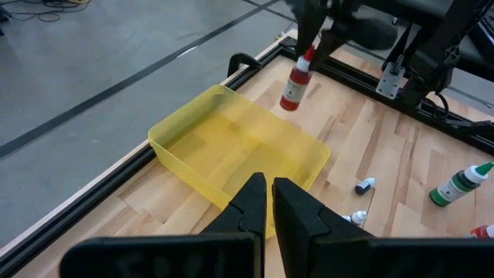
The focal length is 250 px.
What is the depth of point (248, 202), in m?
0.076
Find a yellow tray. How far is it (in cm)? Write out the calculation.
Location: (221, 140)
Edge pixels: (205, 197), (261, 108)
Size in pixels = √((261 − 205)² + (197 − 108)²) = 105 px
True size ≈ 19.3 cm
Distance = focal length × true size ÷ size in pixels = 250 × 19.3 ÷ 105 = 46.0 cm
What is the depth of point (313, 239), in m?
0.059
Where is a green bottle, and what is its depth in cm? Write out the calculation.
Location: (465, 181)
Edge pixels: (457, 173), (468, 192)
Size in pixels = √((468 − 457)² + (192 − 173)²) = 22 px
True size ≈ 3.5 cm
Distance = focal length × true size ÷ size in pixels = 250 × 3.5 ÷ 22 = 39.8 cm
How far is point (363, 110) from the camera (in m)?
0.621
